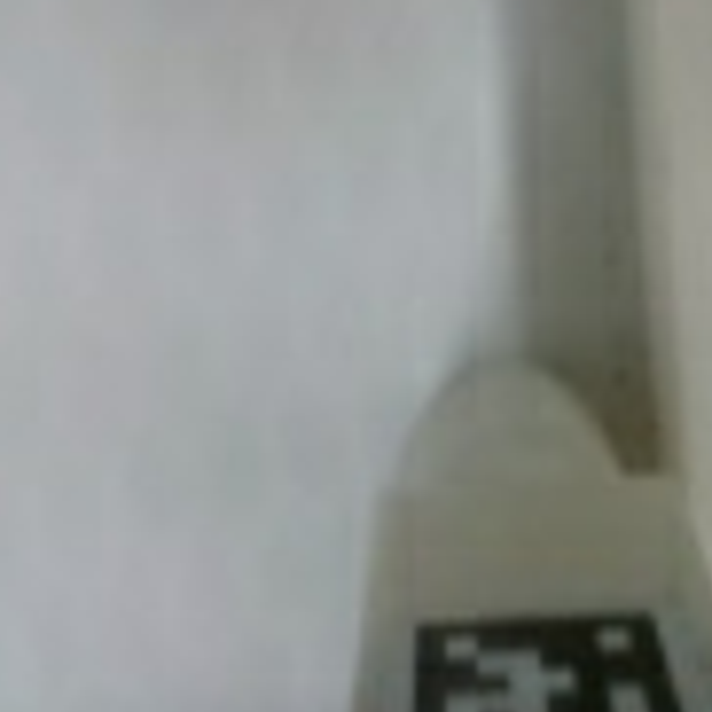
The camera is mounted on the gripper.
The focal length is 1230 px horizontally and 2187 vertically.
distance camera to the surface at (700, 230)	0.122 metres.
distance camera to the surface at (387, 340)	0.153 metres.
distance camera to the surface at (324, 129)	0.151 metres.
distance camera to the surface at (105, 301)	0.155 metres.
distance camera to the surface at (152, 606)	0.159 metres.
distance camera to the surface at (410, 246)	0.151 metres.
